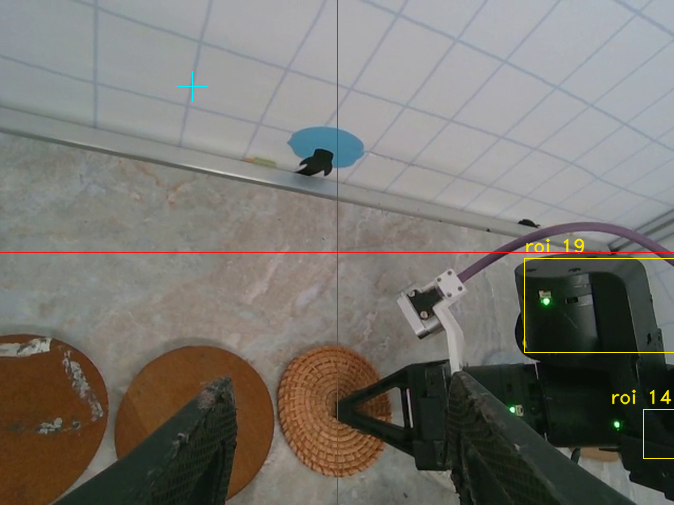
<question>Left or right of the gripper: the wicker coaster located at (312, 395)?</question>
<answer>left</answer>
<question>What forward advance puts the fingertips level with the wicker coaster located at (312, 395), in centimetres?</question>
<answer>18.1</answer>
